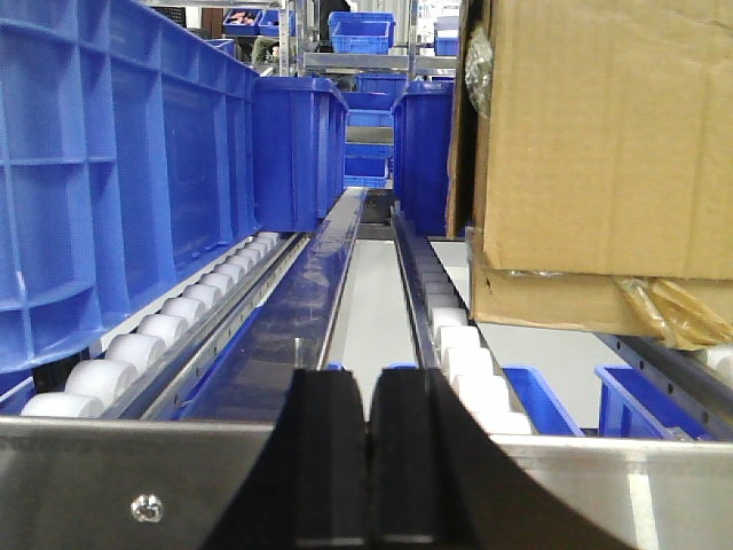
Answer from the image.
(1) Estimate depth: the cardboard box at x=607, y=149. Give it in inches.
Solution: Roughly 12 in from the viewpoint.
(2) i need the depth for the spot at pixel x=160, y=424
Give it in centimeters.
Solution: It's about 19 cm away.
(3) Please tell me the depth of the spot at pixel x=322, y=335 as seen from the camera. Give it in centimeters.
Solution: About 30 cm.
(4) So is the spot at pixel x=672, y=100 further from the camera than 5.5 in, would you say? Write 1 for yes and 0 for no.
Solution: 1
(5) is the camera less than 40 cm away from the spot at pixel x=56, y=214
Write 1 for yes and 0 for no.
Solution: 1
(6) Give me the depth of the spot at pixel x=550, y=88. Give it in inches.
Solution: 12 in, roughly.
